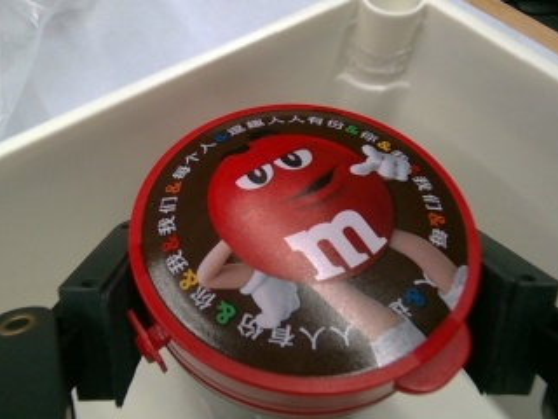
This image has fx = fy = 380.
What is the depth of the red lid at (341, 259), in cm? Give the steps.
True span ≈ 5.8 cm
Edge pixels: (131, 259), (480, 259)
Apparent span = 480 − 131 = 349 px
Distance from the camera = focal length × true span ÷ apparent span = 380 × 5.8 ÷ 349 = 6.3 cm
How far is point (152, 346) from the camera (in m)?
0.06
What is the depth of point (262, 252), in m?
0.06
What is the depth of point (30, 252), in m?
0.10
